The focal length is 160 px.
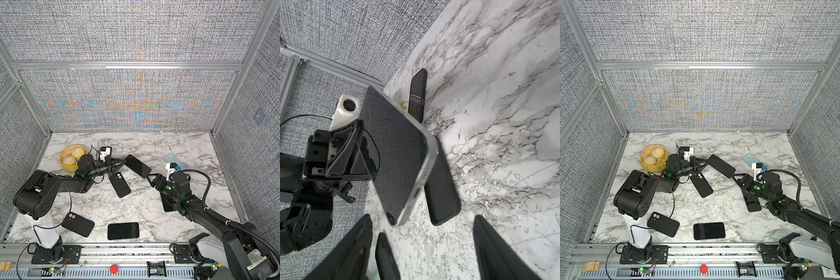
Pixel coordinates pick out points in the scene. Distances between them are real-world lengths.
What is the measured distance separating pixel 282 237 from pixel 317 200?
0.070 m

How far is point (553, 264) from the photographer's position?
0.142 m

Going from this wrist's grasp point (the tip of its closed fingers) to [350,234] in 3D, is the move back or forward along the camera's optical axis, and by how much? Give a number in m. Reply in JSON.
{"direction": "back", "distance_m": 0.018}

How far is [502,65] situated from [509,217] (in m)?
0.191

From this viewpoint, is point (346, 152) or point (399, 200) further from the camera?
point (346, 152)

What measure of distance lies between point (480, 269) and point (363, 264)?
0.062m

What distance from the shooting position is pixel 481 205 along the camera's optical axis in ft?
0.699

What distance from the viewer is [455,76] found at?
315 mm

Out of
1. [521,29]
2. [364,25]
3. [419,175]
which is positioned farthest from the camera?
[364,25]

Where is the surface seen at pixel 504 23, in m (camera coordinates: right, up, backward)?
(0.130, 0.169, -0.233)

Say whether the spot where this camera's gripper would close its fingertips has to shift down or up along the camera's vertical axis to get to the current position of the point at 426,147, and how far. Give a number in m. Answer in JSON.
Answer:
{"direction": "up", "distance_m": 0.043}

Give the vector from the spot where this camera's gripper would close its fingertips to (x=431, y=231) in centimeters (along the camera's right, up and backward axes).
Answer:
(2.1, -10.8, -19.4)

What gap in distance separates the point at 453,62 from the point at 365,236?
0.331m

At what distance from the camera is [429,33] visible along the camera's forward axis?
1.518ft

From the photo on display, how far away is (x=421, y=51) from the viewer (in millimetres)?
488

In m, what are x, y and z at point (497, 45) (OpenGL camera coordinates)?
(0.120, 0.138, -0.236)

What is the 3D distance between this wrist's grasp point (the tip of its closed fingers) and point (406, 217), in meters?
0.015

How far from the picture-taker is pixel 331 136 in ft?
0.801

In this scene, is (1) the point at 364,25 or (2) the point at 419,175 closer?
(2) the point at 419,175

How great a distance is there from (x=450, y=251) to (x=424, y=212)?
89mm

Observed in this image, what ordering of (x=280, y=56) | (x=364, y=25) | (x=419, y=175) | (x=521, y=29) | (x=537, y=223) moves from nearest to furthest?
(x=419, y=175)
(x=537, y=223)
(x=521, y=29)
(x=364, y=25)
(x=280, y=56)

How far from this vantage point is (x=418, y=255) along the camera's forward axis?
31.0 centimetres

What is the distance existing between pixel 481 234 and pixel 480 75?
237 mm

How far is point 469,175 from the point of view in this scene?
239mm

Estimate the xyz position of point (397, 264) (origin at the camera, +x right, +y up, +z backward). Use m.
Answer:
(-0.050, -0.266, -0.369)

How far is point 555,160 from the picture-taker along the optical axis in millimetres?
152

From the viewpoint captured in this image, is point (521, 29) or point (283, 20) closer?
point (521, 29)
